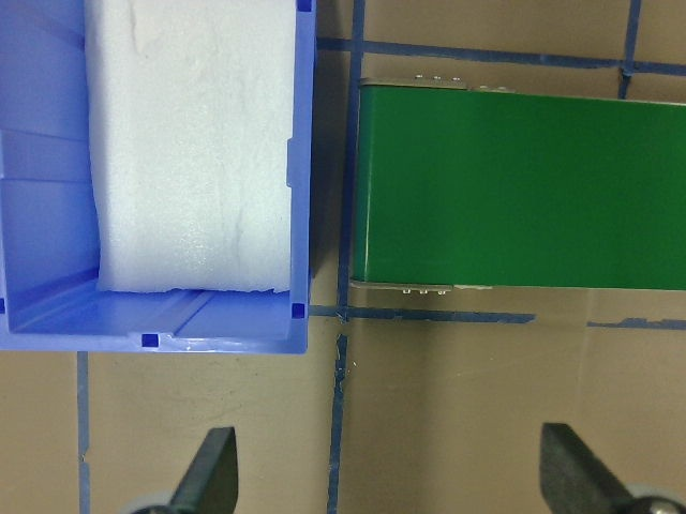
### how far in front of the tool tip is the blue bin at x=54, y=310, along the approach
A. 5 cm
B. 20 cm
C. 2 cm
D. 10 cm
B

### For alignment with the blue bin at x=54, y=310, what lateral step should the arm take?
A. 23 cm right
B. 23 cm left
B

